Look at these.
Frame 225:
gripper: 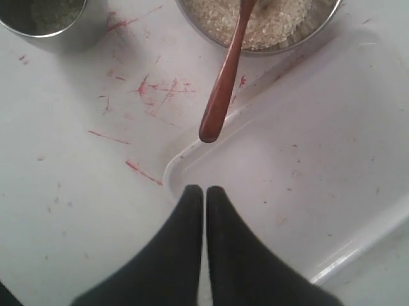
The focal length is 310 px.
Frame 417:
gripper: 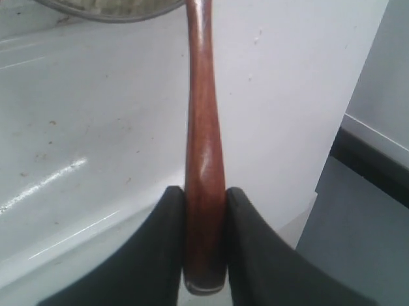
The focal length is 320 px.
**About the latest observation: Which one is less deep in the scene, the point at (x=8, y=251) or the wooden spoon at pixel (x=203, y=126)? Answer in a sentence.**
I'd say the wooden spoon at pixel (x=203, y=126).

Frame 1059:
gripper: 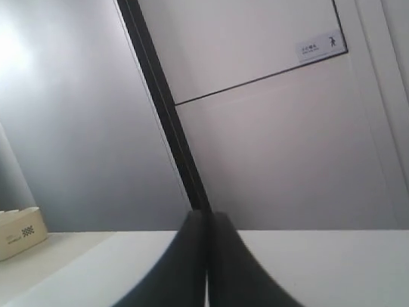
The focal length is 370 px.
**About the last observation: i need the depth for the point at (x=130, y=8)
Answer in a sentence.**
I'd estimate 1492 mm.

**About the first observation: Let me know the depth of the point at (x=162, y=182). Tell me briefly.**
Somewhere near 307 mm.

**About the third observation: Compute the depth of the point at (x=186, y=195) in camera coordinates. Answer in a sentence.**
It's 1691 mm away.

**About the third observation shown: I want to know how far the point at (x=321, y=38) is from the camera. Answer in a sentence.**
I'd estimate 1160 mm.

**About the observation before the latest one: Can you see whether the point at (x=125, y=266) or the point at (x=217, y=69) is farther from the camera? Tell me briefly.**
Looks like the point at (x=217, y=69).

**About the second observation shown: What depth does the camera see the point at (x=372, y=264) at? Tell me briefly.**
890 mm or so.

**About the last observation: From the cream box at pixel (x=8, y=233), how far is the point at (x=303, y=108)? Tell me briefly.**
Estimated: 1186 mm.

